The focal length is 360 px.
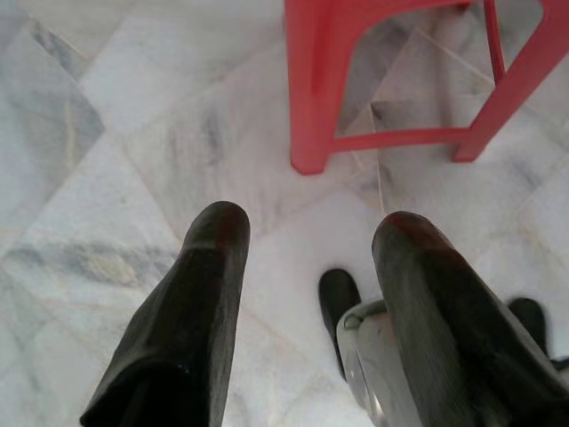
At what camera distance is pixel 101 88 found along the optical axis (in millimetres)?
749

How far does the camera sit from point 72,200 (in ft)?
2.372

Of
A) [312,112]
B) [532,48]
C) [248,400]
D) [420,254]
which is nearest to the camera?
[420,254]

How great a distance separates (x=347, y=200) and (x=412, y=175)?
0.408 ft

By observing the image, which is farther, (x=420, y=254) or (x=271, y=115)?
(x=271, y=115)

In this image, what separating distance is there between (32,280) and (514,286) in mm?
895

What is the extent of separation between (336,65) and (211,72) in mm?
455

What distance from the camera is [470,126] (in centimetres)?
51.0

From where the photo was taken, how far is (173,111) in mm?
720

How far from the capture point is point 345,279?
2.057 feet

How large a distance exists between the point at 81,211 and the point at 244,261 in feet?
2.401

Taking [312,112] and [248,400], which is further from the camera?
[248,400]

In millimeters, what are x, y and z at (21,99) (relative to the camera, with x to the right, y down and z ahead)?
(-565, -247, 773)

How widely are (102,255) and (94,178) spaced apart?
0.513 ft

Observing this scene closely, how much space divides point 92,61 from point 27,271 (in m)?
0.451

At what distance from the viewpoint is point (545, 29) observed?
31.2cm

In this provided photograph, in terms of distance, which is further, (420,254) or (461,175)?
(461,175)

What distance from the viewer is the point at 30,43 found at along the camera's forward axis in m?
0.791

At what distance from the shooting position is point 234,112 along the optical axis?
0.703 metres

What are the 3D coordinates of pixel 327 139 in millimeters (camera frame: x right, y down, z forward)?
(59, -106, 515)

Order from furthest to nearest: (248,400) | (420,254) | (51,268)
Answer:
(51,268), (248,400), (420,254)

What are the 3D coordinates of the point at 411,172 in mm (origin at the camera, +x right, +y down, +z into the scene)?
(225, -76, 650)

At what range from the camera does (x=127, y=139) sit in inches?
28.53
